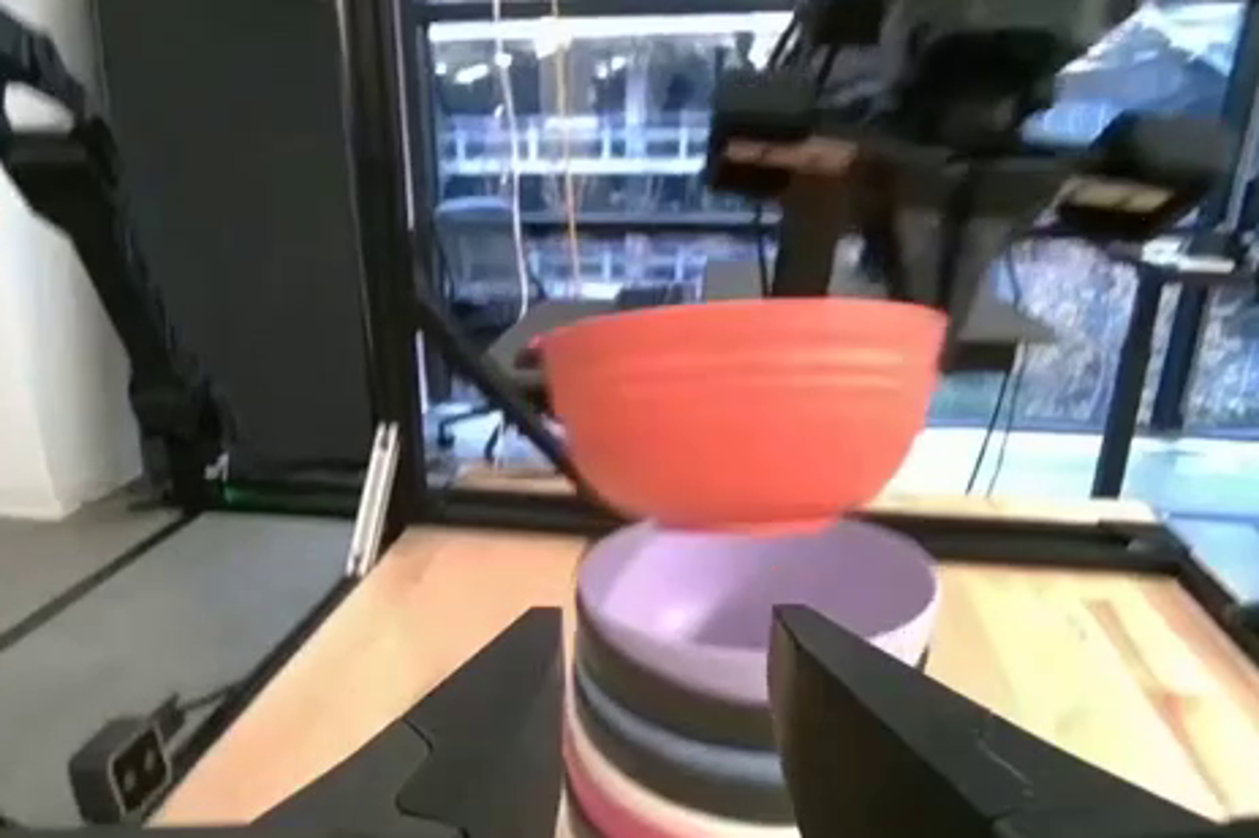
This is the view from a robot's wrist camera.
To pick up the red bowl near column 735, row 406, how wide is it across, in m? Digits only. 0.07
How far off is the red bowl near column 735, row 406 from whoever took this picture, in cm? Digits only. 25
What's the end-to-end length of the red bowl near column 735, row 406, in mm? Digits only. 114
